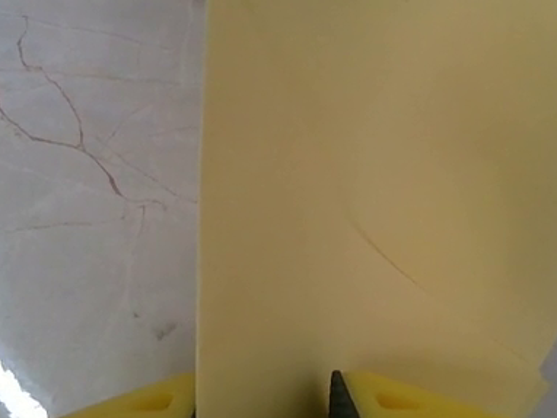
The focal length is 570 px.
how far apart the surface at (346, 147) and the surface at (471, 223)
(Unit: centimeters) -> approx. 2.6 centimeters
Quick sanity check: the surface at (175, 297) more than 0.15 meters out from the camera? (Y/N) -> N
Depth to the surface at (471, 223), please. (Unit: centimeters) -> approx. 10.4 centimeters
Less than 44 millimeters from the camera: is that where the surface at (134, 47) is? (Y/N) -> N
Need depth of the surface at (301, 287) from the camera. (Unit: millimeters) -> approx. 101 millimeters
